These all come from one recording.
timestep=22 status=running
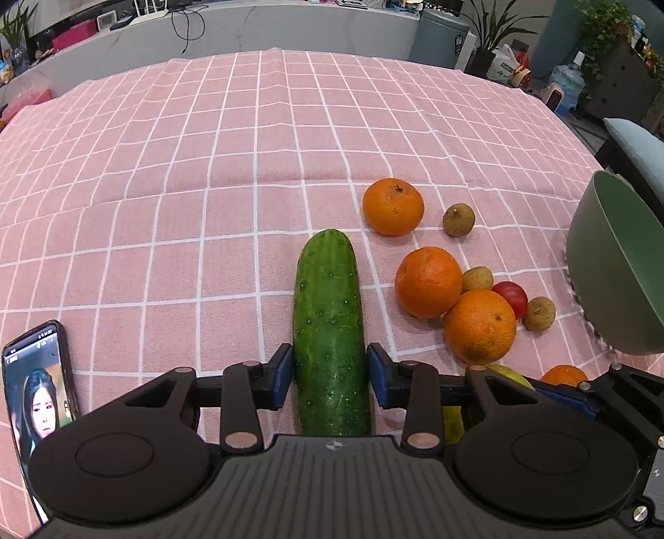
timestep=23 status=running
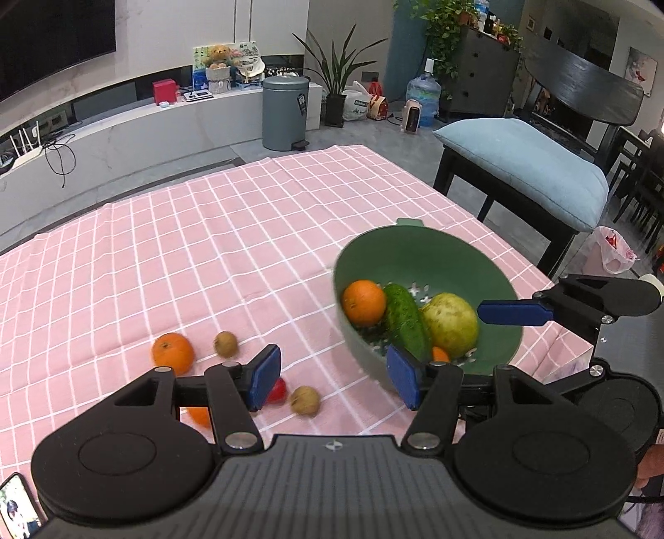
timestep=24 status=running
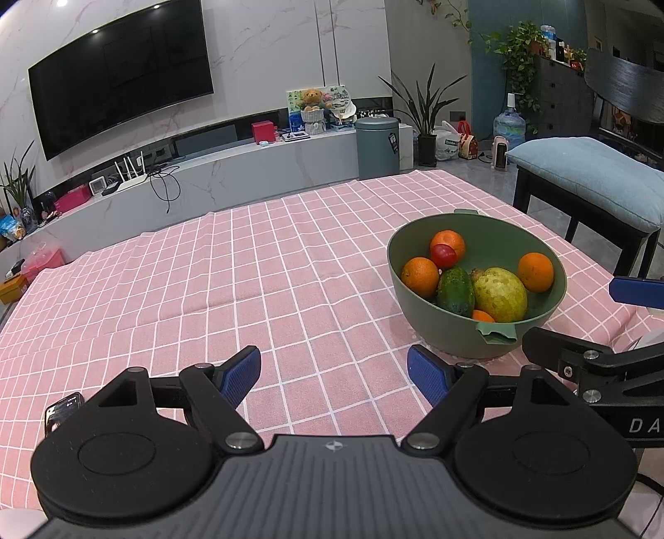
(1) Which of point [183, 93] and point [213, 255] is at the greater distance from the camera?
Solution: Looking at point [183, 93] and point [213, 255], the one further back is point [183, 93].
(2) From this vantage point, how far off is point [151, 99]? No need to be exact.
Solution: By my estimate, point [151, 99] is 1378 millimetres from the camera.
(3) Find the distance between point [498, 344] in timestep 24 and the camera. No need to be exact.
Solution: Point [498, 344] in timestep 24 lies at roughly 213 millimetres from the camera.
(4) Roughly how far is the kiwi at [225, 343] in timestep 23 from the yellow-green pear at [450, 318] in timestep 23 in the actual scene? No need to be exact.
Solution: As the crow flies, the kiwi at [225, 343] in timestep 23 to the yellow-green pear at [450, 318] in timestep 23 is 223 millimetres.
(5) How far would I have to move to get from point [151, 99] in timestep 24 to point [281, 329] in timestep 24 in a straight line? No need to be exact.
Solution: distance from point [151, 99] in timestep 24 to point [281, 329] in timestep 24 is roughly 1832 millimetres
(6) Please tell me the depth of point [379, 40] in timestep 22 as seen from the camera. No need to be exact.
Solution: The range from the camera to point [379, 40] in timestep 22 is 1295 millimetres.
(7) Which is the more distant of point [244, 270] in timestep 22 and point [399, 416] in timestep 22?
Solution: In terms of distance to the camera, between point [244, 270] in timestep 22 and point [399, 416] in timestep 22 the larger belongs to point [244, 270] in timestep 22.
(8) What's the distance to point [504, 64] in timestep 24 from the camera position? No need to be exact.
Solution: From where the picture was taken, point [504, 64] in timestep 24 is about 1935 millimetres away.
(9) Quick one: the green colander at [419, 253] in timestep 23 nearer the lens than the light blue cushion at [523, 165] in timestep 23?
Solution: yes
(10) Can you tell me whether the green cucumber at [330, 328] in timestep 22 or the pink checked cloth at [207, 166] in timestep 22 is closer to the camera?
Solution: Depth-wise, of the green cucumber at [330, 328] in timestep 22 and the pink checked cloth at [207, 166] in timestep 22, the nearer is the green cucumber.
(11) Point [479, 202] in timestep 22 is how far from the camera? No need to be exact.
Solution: The camera sees point [479, 202] in timestep 22 at a depth of 272 millimetres.
